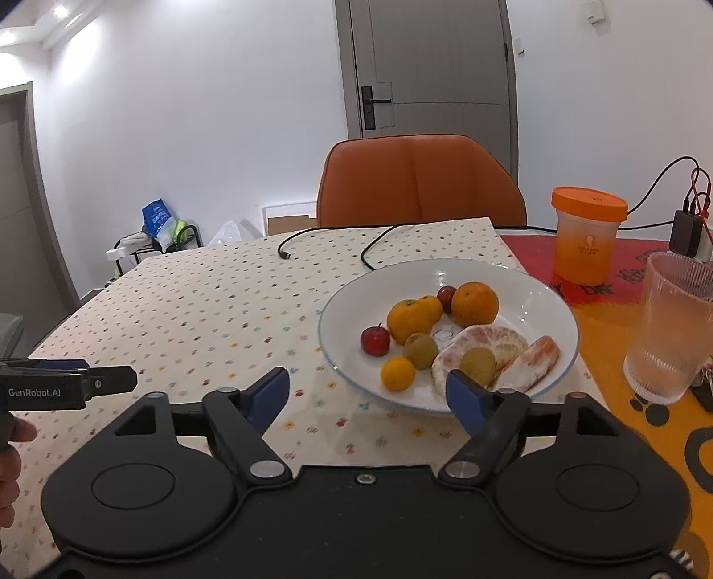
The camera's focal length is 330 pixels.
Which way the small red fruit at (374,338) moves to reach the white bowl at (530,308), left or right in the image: right.
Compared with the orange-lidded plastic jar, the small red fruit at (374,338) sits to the left in the photo.
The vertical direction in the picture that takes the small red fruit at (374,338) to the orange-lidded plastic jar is up.
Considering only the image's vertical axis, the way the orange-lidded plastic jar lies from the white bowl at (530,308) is up.
